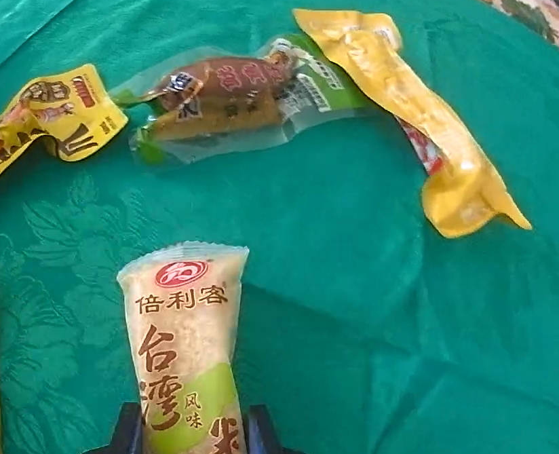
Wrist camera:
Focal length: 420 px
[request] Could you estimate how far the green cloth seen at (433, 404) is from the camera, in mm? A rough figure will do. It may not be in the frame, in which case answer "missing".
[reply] 143 millimetres or so.
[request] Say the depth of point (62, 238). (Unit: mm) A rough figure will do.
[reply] Its depth is about 150 millimetres.
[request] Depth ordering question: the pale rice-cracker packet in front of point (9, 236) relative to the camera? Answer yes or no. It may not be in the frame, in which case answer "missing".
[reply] yes
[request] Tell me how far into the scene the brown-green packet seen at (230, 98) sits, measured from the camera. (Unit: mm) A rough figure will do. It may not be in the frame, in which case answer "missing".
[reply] It's about 182 millimetres away.
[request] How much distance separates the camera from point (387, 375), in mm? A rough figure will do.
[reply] 145 millimetres.
